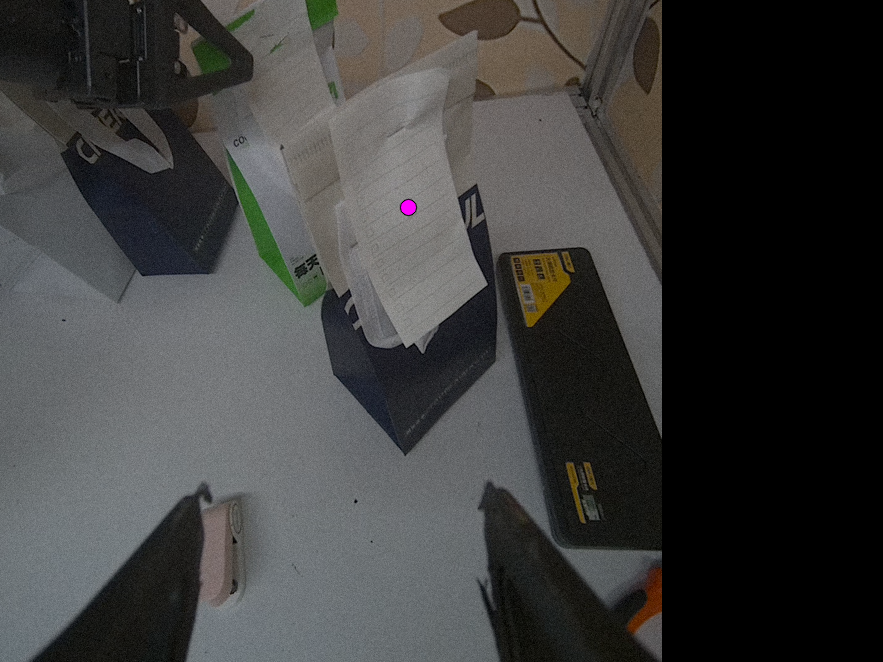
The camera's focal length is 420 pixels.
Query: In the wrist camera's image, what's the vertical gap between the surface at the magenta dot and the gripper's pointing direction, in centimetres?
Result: Up by 1.6cm.
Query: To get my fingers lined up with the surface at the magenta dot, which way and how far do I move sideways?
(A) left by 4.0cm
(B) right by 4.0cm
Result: B
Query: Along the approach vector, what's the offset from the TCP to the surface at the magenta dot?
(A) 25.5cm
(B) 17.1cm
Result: B
